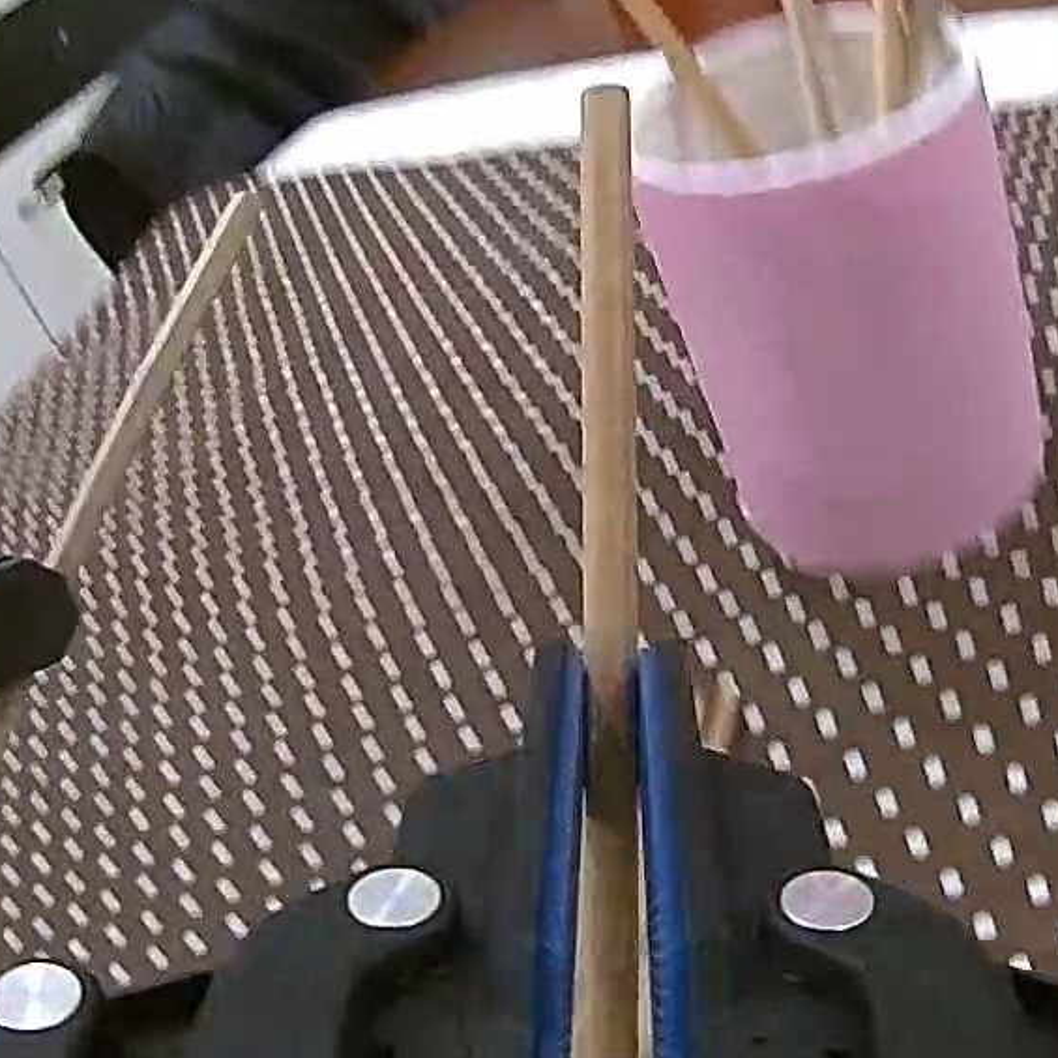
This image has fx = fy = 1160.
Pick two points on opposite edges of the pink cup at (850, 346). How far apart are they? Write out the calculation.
Real size ≈ 12.8 cm
Endpoints: (787, 41), (897, 572)
Size in the image = sqrt((897 - 787)^2 + (572 - 41)^2) = 542 px
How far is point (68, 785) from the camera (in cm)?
29.6
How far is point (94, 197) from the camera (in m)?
0.69
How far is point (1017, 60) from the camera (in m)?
0.44
